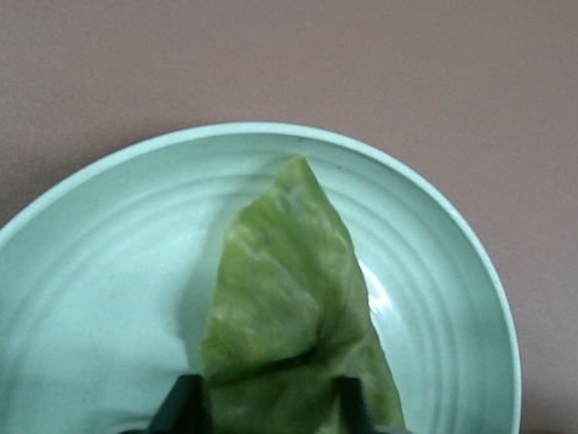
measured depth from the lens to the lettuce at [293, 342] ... 147 millimetres
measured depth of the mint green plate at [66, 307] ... 139 millimetres
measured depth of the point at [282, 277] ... 148 millimetres
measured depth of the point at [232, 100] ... 165 millimetres
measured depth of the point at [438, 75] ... 196 millimetres
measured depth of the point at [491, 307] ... 179 millimetres
